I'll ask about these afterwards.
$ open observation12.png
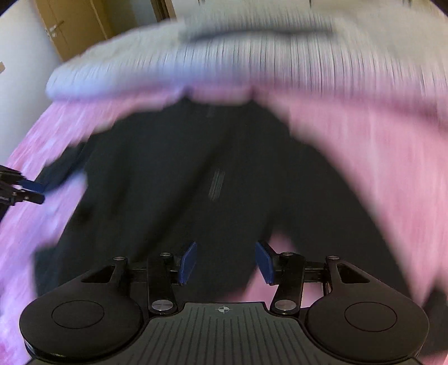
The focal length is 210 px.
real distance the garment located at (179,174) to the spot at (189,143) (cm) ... 7.2
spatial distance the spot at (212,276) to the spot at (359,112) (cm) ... 42.2
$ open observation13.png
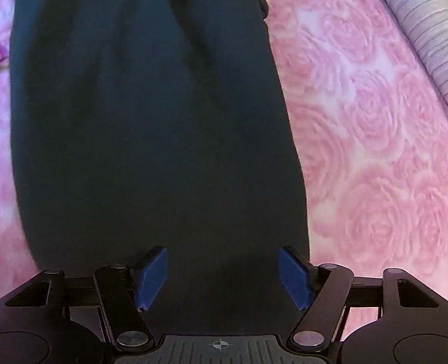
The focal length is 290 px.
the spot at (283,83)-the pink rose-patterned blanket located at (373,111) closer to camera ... spot at (283,83)
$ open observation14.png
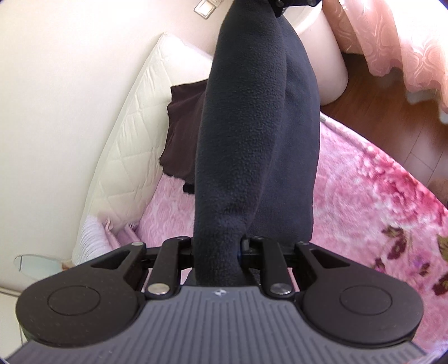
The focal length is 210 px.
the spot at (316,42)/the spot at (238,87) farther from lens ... spot at (316,42)
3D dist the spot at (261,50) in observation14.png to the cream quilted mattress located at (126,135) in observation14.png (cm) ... 81.1
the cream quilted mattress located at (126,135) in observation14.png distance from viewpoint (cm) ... 77.9
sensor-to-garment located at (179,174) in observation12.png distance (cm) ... 33.6
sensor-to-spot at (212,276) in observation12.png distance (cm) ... 25.1
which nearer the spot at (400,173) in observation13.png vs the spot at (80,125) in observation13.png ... spot at (80,125) in observation13.png
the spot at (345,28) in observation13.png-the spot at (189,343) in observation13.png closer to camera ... spot at (189,343) in observation13.png
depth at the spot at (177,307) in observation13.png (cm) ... 18.8
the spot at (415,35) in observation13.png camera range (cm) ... 45.2
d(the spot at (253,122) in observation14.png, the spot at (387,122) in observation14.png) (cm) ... 100.9
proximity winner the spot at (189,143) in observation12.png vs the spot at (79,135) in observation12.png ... spot at (189,143) in observation12.png
